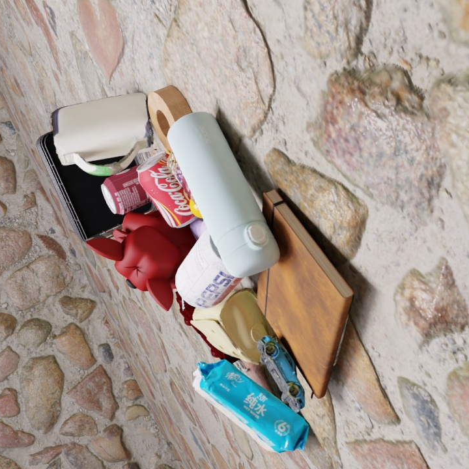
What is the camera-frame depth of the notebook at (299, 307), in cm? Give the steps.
Edges: (274, 189), (319, 398)
True span parallel to the image plane ≈ 25.9 cm
Span in the image = √((319 − 274)² + (398 − 189)²) = 214 px
Focal length ≈ 600 px
Distance from the camera = focal length × true span ÷ span in the image = 600 × 25.9 ÷ 214 = 72.6 cm
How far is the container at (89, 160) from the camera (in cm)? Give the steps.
Edges: (94, 100), (94, 237)
True span parallel to the image plane ≈ 24.5 cm
Span in the image = 237 − 100 = 137 px
Distance from the camera = focal length × true span ÷ span in the image = 600 × 24.5 ÷ 137 = 107.3 cm
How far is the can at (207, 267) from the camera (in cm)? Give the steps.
Edges: (189, 251), (224, 299)
True span parallel to the image plane ≈ 8.0 cm
Span in the image = √((224 − 189)² + (299 − 251)²) = 59 px
Distance from the camera = focal length × true span ÷ span in the image = 600 × 8.0 ÷ 59 = 81.4 cm
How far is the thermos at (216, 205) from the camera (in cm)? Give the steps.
Edges: (185, 115), (258, 273)
True span parallel to the image plane ≈ 20.4 cm
Span in the image = √((258 − 185)² + (273 − 115)²) = 174 px
Distance from the camera = focal length × true span ÷ span in the image = 600 × 20.4 ÷ 174 = 70.3 cm
